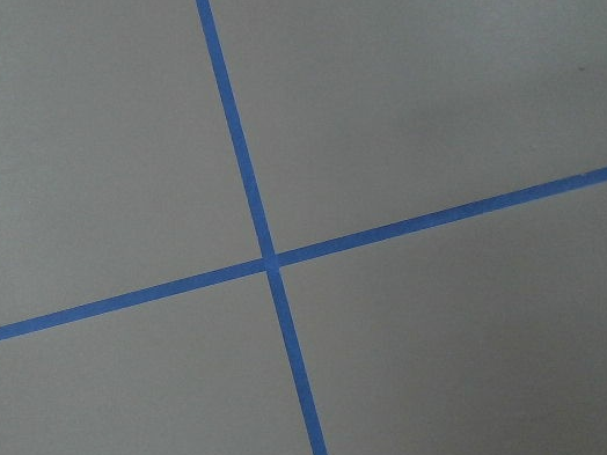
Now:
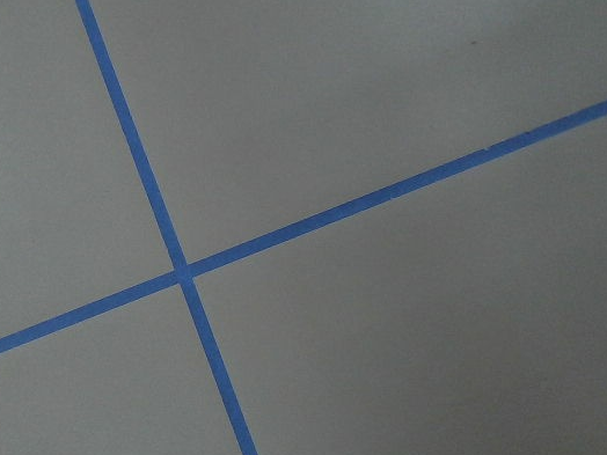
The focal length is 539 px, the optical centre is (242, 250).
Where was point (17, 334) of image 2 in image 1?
[103, 301]
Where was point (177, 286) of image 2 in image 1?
[263, 274]
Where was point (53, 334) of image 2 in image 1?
[138, 305]
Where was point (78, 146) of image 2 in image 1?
[180, 127]
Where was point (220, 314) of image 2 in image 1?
[303, 305]
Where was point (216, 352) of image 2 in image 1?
[294, 342]
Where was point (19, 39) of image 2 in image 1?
[132, 17]
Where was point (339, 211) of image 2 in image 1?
[431, 219]
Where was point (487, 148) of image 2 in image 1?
[583, 174]
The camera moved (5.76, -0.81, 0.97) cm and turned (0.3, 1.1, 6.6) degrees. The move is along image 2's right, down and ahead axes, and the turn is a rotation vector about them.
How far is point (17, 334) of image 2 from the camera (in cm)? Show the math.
In image 1: (103, 301)
Lens distortion: small
With the camera's turn undone = (103, 301) rotated by (-0.3, -1.1, -6.6) degrees = (99, 320)
Shift in x = 99 − 17 = 82 px
Pixels from centre = 99 − 242 = -143 px
Depth = (focal length × move right − pixels from centre × move ahead) ÷ shift = (539 × 5.76 − (-143) × 0.97) ÷ 82 = (3104.64 − (-138.71)) ÷ 82 = 3243.35 ÷ 82 = 39.6 cm
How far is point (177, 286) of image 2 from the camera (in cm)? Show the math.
In image 1: (263, 274)
Lens distortion: small
With the camera's turn undone = (263, 274) rotated by (-0.3, -1.1, -6.6) degrees = (255, 275)
Shift in x = 255 − 177 = 78 px
Pixels from centre = 255 − 242 = 13 px
Depth = (focal length × move right − pixels from centre × move ahead) ÷ shift = (539 × 5.76 − 13 × 0.97) ÷ 78 = (3104.64 − 12.61) ÷ 78 = 3092.03 ÷ 78 = 39.6 cm
